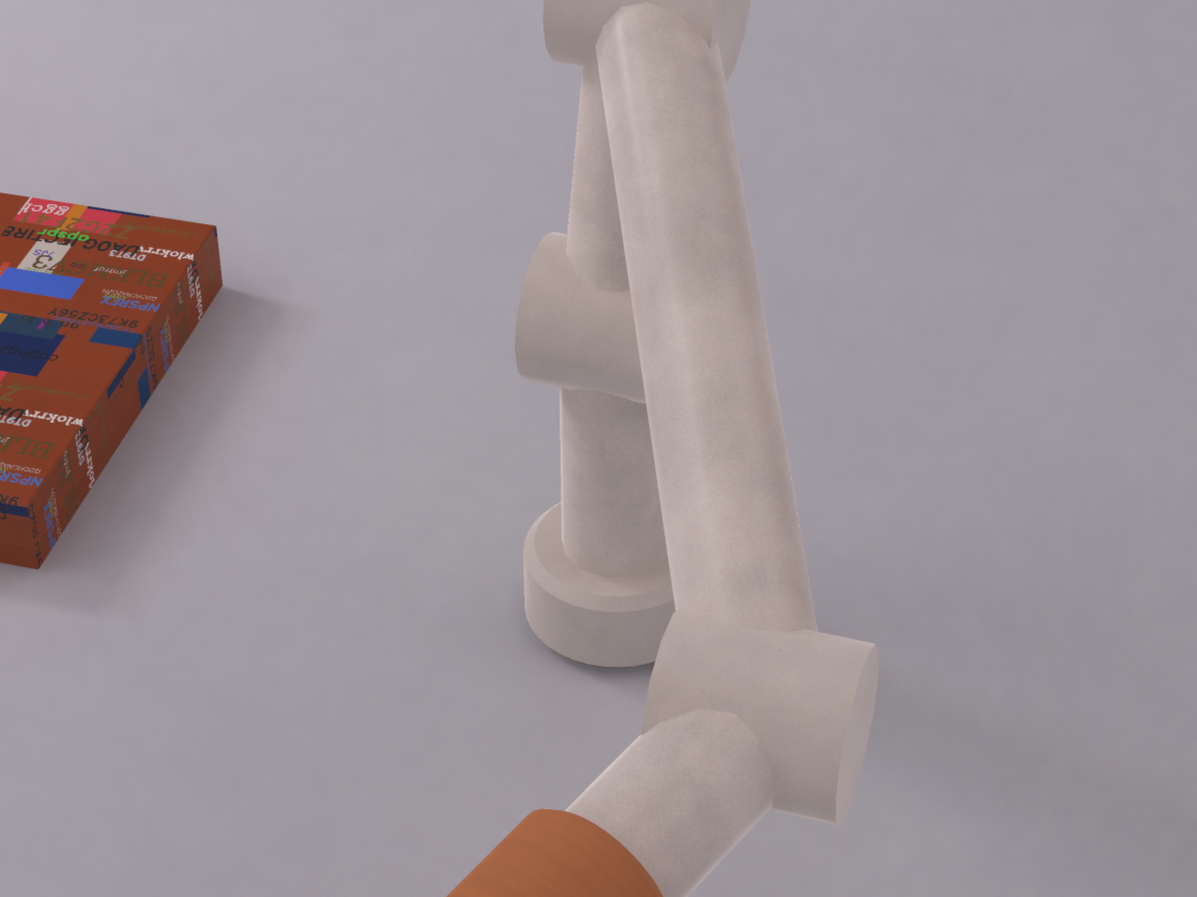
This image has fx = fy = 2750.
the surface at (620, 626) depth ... 0.990 meters
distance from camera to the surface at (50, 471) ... 1.047 meters
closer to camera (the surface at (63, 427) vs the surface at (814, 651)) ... the surface at (814, 651)
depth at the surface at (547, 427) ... 1.120 meters
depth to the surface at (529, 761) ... 0.971 meters
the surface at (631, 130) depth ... 0.863 meters
